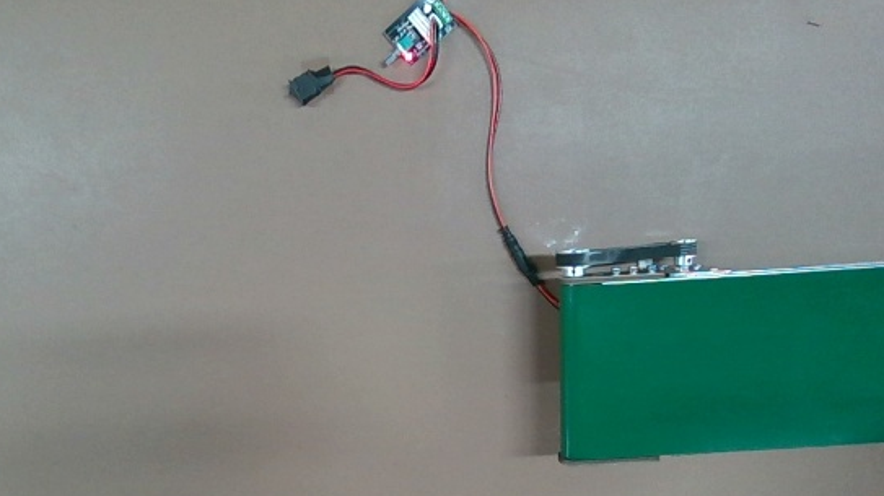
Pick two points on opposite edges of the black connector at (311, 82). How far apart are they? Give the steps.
Physical span: about 3.8 cm
Endpoints: (293, 97), (329, 69)
Span in the image = sqrt((329 - 293)^2 + (97 - 69)^2) = 46 px
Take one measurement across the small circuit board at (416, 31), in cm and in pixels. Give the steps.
Physical span: about 6.3 cm
Endpoints: (386, 59), (445, 5)
Span in the image = sqrt((445 - 386)^2 + (59 - 5)^2) = 80 px
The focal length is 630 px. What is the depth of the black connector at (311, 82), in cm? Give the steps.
Depth = focal length * physical span / span in the image = 630 * 3.8 / 46 = 52.0 cm
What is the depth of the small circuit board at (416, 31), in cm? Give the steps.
Depth = focal length * physical span / span in the image = 630 * 6.3 / 80 = 49.6 cm
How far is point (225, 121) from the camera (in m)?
0.54
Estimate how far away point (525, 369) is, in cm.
58.4
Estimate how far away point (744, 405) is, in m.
0.51
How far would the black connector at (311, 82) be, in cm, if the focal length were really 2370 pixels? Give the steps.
Depth = focal length * physical span / span in the image = 2370 * 3.8 / 46 = 195.8 cm
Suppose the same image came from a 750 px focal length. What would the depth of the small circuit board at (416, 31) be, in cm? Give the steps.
Depth = focal length * physical span / span in the image = 750 * 6.3 / 80 = 59.1 cm
